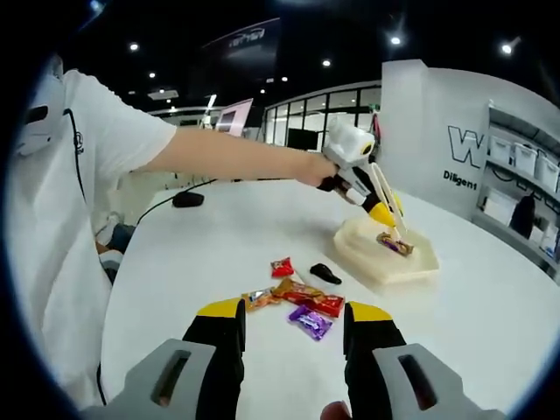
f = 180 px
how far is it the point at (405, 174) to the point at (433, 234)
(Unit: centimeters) 217.9 cm
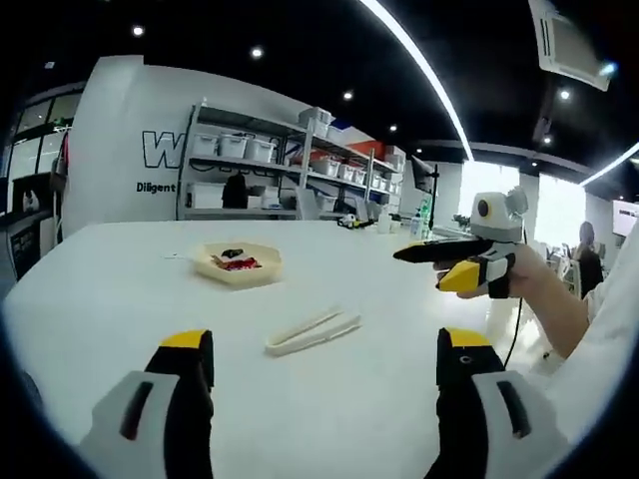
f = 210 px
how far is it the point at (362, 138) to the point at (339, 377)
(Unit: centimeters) 467.9 cm
